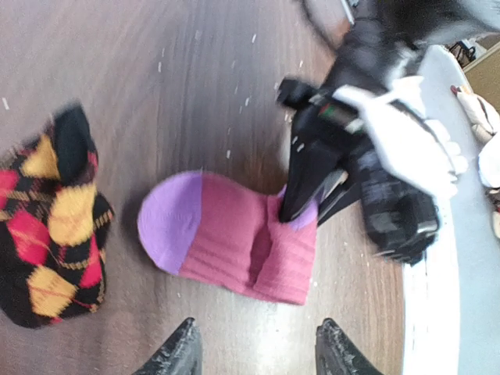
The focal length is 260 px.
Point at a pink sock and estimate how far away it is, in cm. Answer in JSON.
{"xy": [211, 230], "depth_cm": 18.2}
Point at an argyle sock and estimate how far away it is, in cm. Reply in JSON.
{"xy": [56, 218], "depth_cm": 10.7}
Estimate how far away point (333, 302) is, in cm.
20.9
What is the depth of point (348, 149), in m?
0.143
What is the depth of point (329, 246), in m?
0.224
